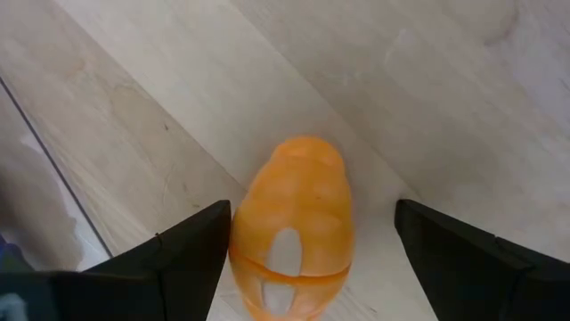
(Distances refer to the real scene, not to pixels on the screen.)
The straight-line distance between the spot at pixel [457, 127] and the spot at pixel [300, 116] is 0.047m.
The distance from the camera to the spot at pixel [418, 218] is 0.089m.
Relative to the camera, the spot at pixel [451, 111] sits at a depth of 0.085m.
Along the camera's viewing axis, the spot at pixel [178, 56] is 0.091m out.
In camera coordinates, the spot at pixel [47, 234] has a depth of 0.118m.
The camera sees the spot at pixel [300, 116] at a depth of 0.091m.
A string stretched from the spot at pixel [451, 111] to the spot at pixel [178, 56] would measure 0.085m.
